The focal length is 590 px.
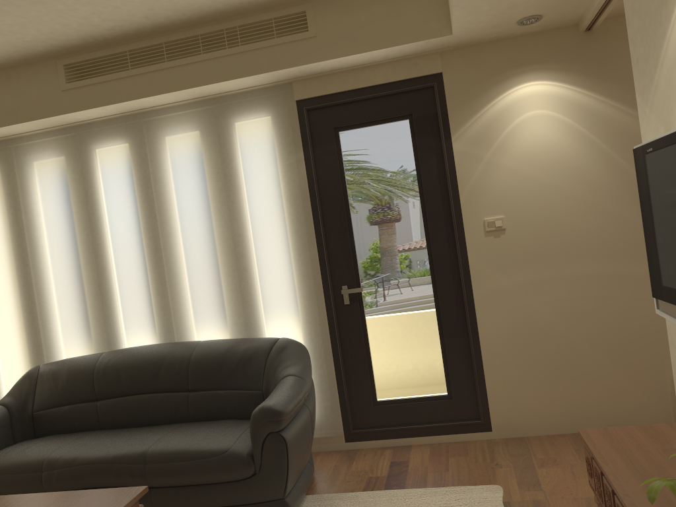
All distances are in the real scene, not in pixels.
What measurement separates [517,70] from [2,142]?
3815 mm

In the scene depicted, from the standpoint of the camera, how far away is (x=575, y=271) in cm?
377

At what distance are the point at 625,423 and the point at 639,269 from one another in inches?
39.1

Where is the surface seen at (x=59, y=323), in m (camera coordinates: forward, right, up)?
(4.47, -2.12, -0.54)

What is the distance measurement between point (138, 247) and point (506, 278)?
263 centimetres

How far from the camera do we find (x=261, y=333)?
13.7 feet

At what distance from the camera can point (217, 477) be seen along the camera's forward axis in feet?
10.3

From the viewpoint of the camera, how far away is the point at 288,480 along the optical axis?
311 cm

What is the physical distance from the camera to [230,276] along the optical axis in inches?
165

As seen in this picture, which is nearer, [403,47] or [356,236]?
[403,47]

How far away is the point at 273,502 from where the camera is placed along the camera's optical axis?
313 centimetres

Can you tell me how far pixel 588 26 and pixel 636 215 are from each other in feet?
3.97

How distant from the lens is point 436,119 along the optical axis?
391 cm

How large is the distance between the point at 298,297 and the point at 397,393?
96cm

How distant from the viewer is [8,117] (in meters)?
4.15

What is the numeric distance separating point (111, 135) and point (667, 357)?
4.10m

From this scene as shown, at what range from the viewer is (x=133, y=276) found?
4337mm

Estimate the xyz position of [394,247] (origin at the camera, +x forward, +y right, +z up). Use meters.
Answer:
(4.04, 0.39, 0.04)

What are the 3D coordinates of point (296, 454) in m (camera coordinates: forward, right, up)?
(3.21, -0.23, -1.10)

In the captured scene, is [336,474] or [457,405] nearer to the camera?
[336,474]
